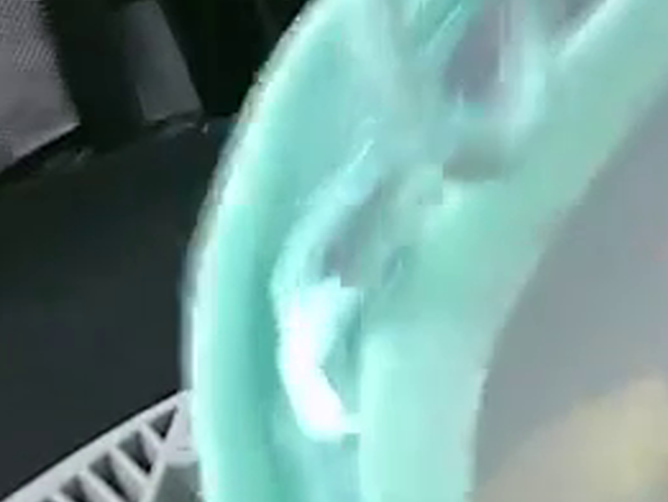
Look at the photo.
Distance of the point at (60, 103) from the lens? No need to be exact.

26 inches

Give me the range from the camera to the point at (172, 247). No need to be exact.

18 inches

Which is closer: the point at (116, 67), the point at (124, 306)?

the point at (124, 306)

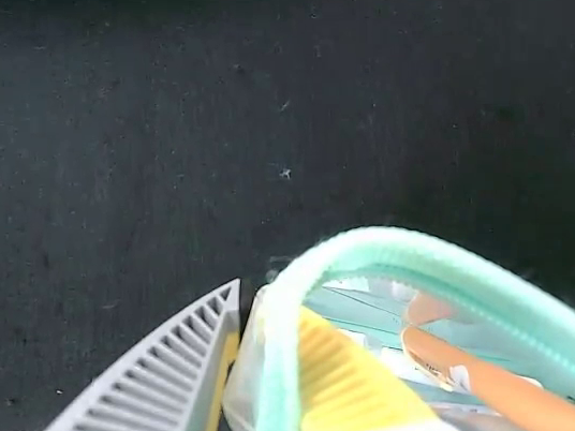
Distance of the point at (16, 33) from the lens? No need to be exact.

7 inches

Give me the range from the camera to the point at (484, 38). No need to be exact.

7 inches

